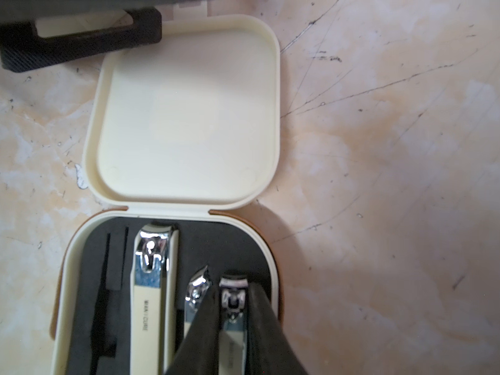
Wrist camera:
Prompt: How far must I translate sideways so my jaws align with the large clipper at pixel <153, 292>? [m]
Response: 0.038 m to the left or so.

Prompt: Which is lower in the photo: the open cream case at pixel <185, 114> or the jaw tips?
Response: The jaw tips are lower in the photo.

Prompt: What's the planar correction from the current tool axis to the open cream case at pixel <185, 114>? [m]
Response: It's 0.027 m to the left and 0.067 m up in the gripper's frame.

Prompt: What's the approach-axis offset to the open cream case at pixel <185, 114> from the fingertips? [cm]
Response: Roughly 6.7 cm.

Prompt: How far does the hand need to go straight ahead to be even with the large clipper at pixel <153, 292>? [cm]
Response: It's 0.9 cm.

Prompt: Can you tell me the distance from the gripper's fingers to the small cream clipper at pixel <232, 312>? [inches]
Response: Approximately 0.3 in.

